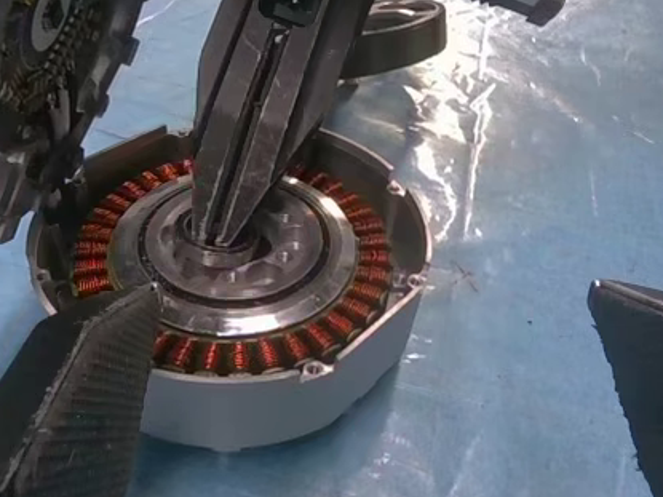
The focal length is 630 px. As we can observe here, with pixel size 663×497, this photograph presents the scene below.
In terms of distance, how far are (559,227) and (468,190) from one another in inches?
1.27

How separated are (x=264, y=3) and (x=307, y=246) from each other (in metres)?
0.06

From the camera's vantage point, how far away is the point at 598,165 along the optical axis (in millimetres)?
236

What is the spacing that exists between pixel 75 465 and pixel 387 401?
0.313 feet

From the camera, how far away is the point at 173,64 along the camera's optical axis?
0.27 meters

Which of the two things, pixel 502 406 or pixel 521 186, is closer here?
pixel 502 406

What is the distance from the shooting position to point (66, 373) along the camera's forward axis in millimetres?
69

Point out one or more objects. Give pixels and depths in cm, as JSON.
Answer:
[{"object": "opened motor housing", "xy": [254, 306], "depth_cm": 13.9}, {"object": "lid", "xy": [32, 50], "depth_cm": 11.6}]

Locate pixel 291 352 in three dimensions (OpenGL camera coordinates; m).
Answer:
(-0.008, -0.022, -0.132)

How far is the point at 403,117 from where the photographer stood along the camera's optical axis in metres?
0.25

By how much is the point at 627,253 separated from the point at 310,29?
4.90 inches

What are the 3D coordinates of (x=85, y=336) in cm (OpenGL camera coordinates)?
(-3.0, -1.1, -7.5)

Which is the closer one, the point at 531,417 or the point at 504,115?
the point at 531,417

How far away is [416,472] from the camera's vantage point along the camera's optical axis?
0.460 ft

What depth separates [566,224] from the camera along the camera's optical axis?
20.8cm

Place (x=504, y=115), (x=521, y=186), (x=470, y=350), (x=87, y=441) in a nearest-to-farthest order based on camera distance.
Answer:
(x=87, y=441) < (x=470, y=350) < (x=521, y=186) < (x=504, y=115)

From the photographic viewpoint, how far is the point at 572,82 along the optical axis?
28.8 centimetres

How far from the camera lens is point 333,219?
6.33 inches
